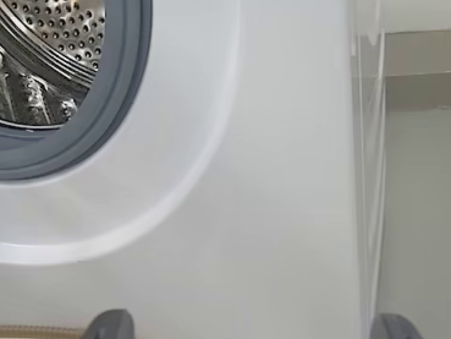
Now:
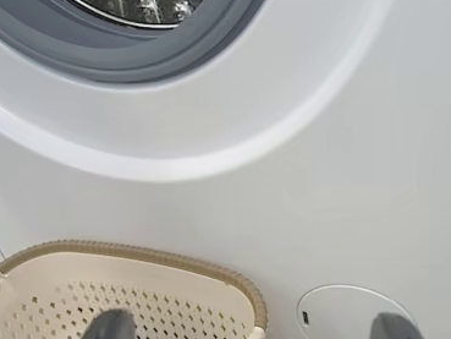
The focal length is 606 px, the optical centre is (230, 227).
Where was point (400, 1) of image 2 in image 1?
[240, 100]
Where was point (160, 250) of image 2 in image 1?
[63, 328]
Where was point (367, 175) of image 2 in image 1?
[237, 242]
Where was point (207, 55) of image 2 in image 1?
[89, 150]
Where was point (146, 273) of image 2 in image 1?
out of view
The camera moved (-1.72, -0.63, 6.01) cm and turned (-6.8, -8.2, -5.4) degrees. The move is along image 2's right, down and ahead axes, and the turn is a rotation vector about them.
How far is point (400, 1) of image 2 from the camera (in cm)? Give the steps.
Same point in image 1: (240, 100)
Lens distortion: small
Without the rotation = (240, 100) rotated by (6.8, 8.2, 5.4) degrees = (345, 26)
Shift in x = 345 − 400 = -55 px
Pixels from centre = 345 − 230 = 115 px
Depth = (focal length × move right − pixels from centre × move ahead) / shift = (606 × (-1.72) − 115 × 6.01) / (-55) = (-1042.32 − 691.15) / (-55) = -1733.47 / (-55) = 31.5 cm
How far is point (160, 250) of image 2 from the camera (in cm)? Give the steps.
Same point in image 1: (63, 328)
Lens distortion: small
Without the rotation = (63, 328) rotated by (6.8, 8.2, 5.4) degrees = (150, 242)
Shift in x = 150 − 160 = -10 px
Pixels from centre = 150 − 230 = -80 px
Depth = (focal length × move right − pixels from centre × move ahead) / shift = (606 × (-1.72) − (-80) × 6.01) / (-10) = (-1042.32 − (-480.8)) / (-10) = -561.52 / (-10) = 56.2 cm
